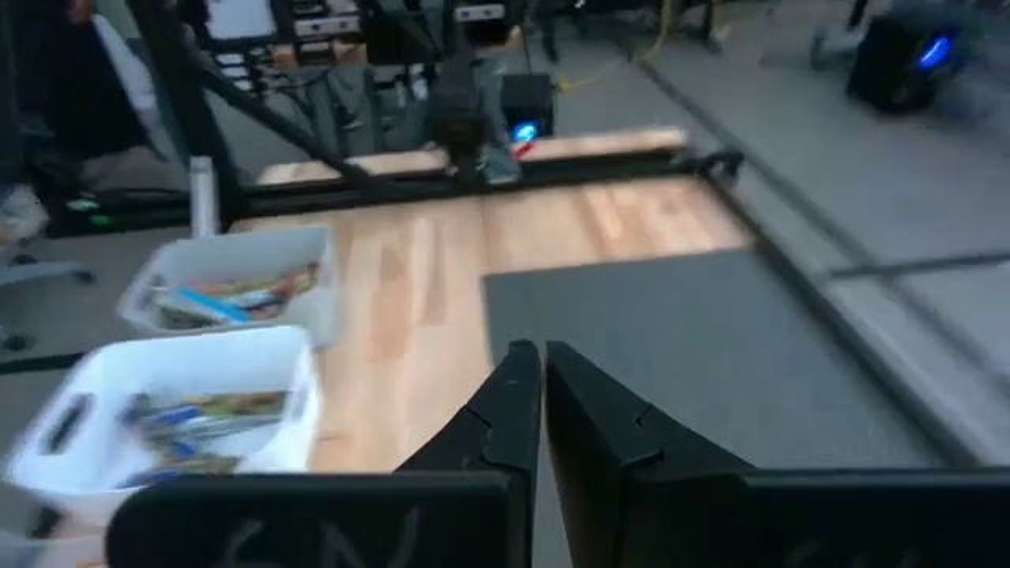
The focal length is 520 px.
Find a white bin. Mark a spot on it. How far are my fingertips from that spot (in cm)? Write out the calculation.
Where the fingertips would meet: at (551, 366), depth ≈ 10.9 cm
White bin: at (243, 254), depth ≈ 59.9 cm
Forward = object depth - fingertip depth = 59.9 - 10.9 = 49.0 cm
Right of the fingertips ≈ -31.2 cm
Down from the fingertips ≈ -4.7 cm
Distance = √(forward² + right² + down²) = √(49.0² + (-31.2)² + (-4.7)²) = 58.3 cm
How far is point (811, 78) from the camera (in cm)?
364.4
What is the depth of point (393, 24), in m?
0.382
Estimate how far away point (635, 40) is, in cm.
458.9
